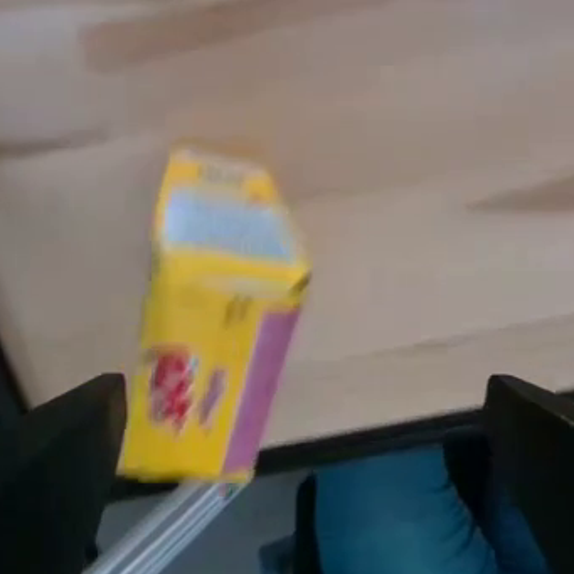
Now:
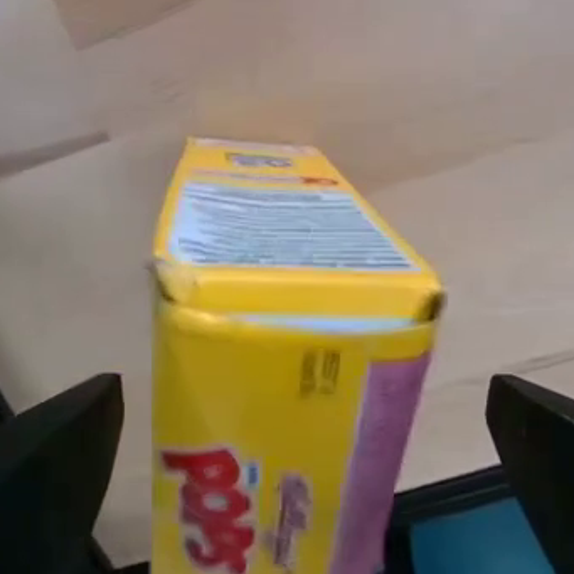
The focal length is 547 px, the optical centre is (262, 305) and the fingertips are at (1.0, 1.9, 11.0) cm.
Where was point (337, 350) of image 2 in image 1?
[246, 302]
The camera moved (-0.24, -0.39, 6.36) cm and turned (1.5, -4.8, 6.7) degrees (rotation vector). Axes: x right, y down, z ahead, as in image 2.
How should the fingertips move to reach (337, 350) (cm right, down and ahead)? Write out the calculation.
Match in image 1: (246, 302)
Lens distortion: small
Without the rotation = (246, 302) rotated by (-1.5, 4.8, -6.7) degrees = (292, 316)
Parallax in x = 292 - 337 = -45 px
Pixels from centre = 292 - 262 = 30 px
Depth = (focal length * move right - pixels from centre * move ahead) / parallax = (547 * (-0.24) - 30 * 6.36) / (-45) = (-131.28 - 190.8) / (-45) = -322.08 / (-45) = 7.2 cm
Right of the camera = (x - centre x) * depth / focal length = (337 - 262) * 7.2 / 547 = 1.0 cm
Down from the camera = (y - centre y) * depth / focal length = (350 - 305) * 7.2 / 547 = 0.6 cm
From the fingertips = (right, down, depth) - fingertips = (1.0, 0.6, 7.2) - (1.0, 1.9, 11.0) = (0.0, -1.3, -3.8) cm
Between the fingers? no
